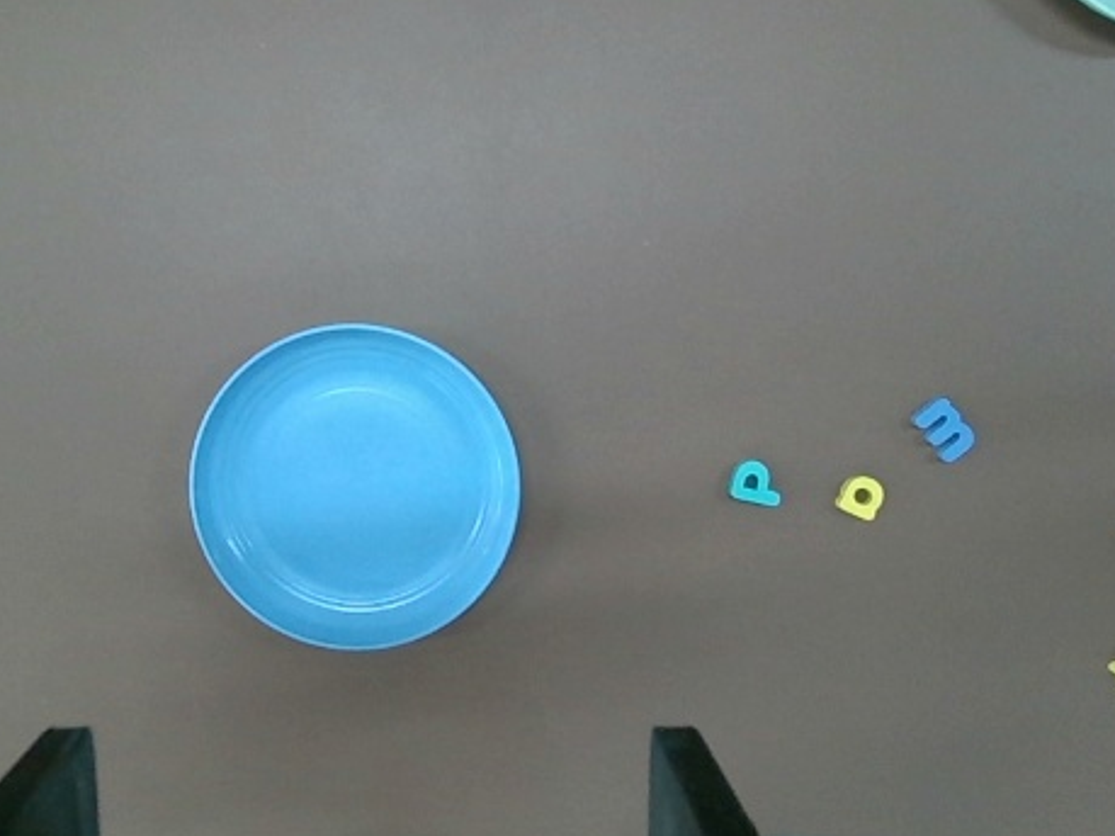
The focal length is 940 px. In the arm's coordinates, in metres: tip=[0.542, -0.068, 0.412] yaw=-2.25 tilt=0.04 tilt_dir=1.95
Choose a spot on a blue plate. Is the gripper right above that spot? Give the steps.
Blue plate: pixel (355, 465)
Spot straight below the gripper: (432, 410)
Offset right in the picture ≈ -0.048 m
Offset up in the picture ≈ -0.033 m
Picture right, in the arm's axes = (cos(yaw), sin(yaw)) = (cos(-2.25), sin(-2.25)) = (-0.628, -0.778)
Picture up, in the arm's axes = (-sin(yaw), cos(yaw)) = (0.778, -0.628)
Move = offset right · picture right + offset up · picture up = -0.048 · (-0.628, -0.778) + (-0.033) · (0.778, -0.628) = (0.004, 0.058) m
New position = tip + move = (0.542, -0.068) + (0.004, 0.058) = (0.546, -0.010) m
Length of the move = √(0.004² + 0.058²) = 0.058 m
Lined up (within 0.02 m)? 0.058 ≥ 0.02, so no
